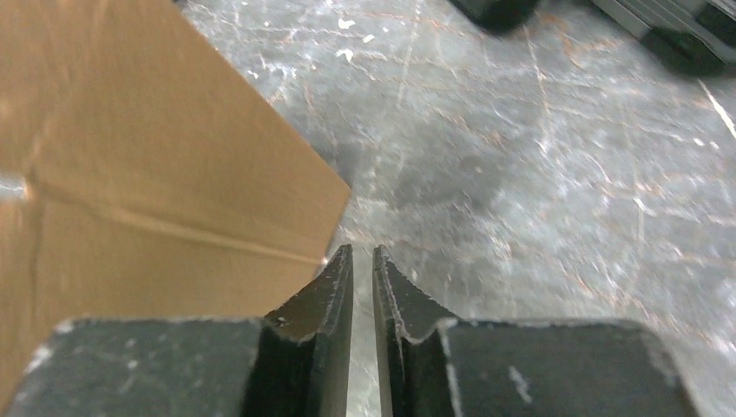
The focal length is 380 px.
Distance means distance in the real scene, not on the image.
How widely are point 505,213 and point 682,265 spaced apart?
0.09 metres

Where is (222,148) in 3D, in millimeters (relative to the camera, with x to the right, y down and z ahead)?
(-45, -19, 117)

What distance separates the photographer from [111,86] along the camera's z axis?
3.13 inches

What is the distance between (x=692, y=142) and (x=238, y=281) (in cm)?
24.2

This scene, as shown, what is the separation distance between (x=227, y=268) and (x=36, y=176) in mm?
73

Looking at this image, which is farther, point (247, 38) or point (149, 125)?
point (247, 38)

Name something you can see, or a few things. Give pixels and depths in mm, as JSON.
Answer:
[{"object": "box panel", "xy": [130, 175], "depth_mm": 90}]

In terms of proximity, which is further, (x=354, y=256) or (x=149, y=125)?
(x=354, y=256)

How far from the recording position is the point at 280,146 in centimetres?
14.8

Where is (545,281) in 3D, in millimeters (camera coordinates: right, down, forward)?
(99, 39, 206)

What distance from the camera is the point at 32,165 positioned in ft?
0.23

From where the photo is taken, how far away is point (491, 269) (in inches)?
8.41

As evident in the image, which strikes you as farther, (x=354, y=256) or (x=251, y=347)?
(x=354, y=256)

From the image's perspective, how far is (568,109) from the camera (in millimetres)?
220

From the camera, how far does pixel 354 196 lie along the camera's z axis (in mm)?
242

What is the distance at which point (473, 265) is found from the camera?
217 millimetres

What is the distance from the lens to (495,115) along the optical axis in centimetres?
23.0

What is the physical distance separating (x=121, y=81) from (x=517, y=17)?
0.21 meters
